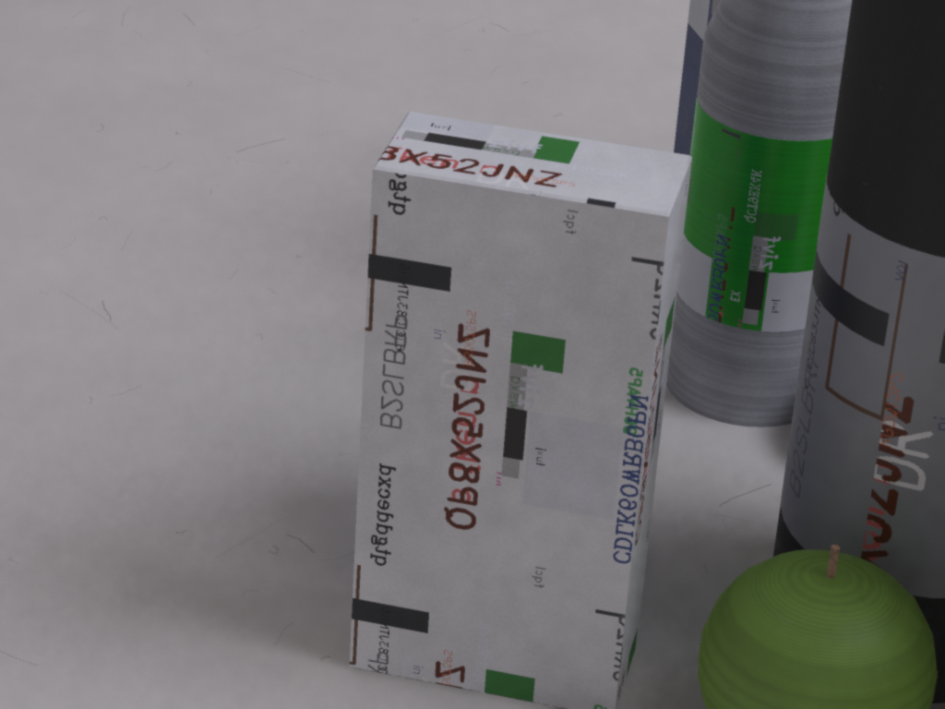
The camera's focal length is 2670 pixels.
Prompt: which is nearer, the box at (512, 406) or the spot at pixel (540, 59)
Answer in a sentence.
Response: It's the box at (512, 406).

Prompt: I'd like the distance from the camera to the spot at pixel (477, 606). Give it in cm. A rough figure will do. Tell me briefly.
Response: Estimated at 81 cm.

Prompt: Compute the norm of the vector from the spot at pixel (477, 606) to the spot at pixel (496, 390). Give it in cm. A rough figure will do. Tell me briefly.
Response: About 8 cm apart.

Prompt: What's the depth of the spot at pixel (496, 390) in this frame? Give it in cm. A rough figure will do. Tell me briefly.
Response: Estimated at 77 cm.

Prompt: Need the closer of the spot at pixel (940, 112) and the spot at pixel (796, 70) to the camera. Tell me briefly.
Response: Should be the spot at pixel (940, 112).

